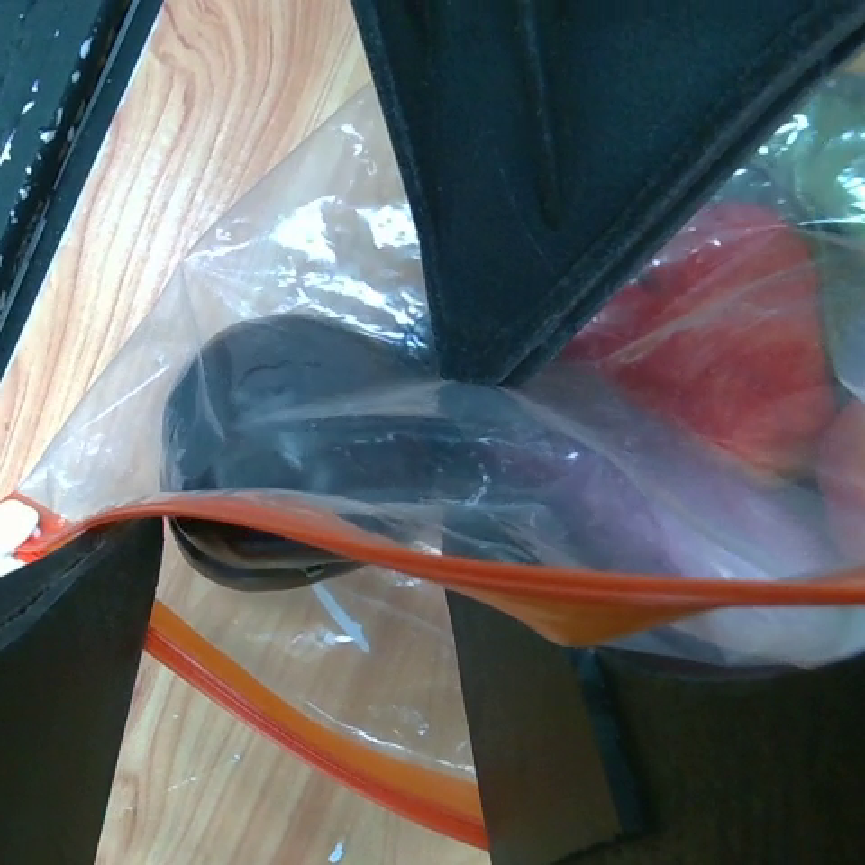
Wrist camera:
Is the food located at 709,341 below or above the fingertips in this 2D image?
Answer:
above
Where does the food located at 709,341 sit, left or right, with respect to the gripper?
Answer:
right
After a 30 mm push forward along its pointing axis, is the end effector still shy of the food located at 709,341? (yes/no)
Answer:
yes
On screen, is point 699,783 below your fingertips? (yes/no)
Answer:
yes
